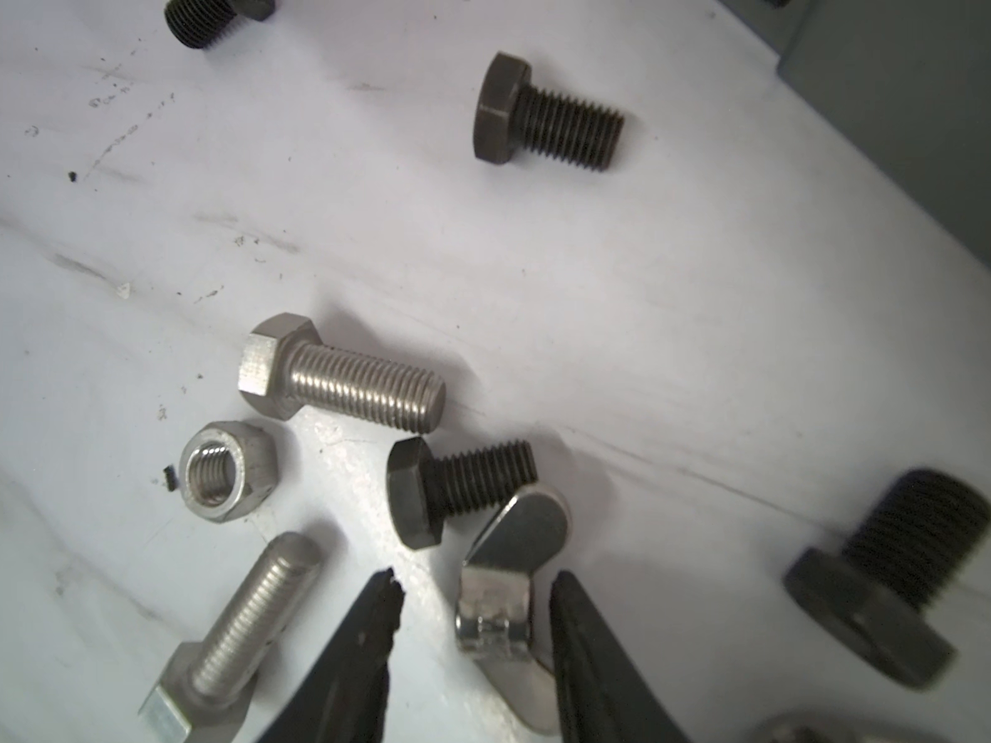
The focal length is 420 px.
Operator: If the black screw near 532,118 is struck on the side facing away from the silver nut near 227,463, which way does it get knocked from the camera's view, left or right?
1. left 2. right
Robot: 1.
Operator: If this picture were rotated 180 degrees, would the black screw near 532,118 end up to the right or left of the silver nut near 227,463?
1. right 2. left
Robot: 2.
